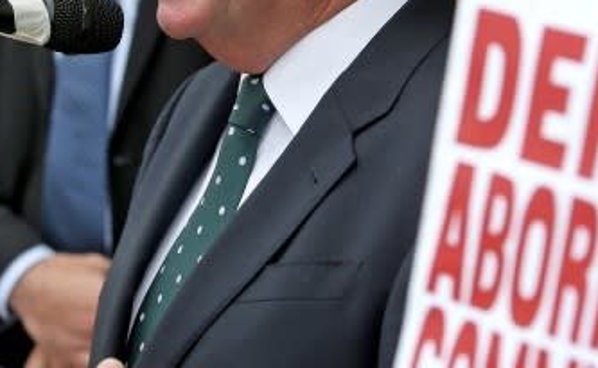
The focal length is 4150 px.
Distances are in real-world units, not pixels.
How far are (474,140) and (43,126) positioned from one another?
373 centimetres

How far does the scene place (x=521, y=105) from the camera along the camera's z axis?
305 cm

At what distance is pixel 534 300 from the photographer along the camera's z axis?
119 inches

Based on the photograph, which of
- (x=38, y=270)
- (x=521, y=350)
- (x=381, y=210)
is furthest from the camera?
(x=38, y=270)

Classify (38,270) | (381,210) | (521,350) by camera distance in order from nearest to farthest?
(521,350) < (381,210) < (38,270)

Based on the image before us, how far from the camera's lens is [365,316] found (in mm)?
4081

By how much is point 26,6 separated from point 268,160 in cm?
71

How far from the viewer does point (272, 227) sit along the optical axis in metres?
4.24

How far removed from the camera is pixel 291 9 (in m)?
4.50

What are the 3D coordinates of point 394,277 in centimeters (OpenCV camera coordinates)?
(9, 9, 411)

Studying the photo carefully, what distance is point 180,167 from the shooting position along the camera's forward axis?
4.74 meters

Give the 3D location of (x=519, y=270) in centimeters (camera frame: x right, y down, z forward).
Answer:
(16, 6, 304)

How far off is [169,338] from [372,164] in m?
0.28

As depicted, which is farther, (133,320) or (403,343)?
(133,320)

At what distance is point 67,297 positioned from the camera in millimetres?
6411

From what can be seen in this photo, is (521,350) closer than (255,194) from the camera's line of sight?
Yes

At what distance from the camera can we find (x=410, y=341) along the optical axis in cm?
315

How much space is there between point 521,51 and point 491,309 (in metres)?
0.19

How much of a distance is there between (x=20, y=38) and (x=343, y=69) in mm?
611

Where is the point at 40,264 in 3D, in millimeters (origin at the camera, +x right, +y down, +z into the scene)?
(-408, 127, 6532)

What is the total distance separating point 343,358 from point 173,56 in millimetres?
2606

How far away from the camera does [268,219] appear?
4258 mm

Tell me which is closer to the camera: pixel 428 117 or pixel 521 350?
pixel 521 350
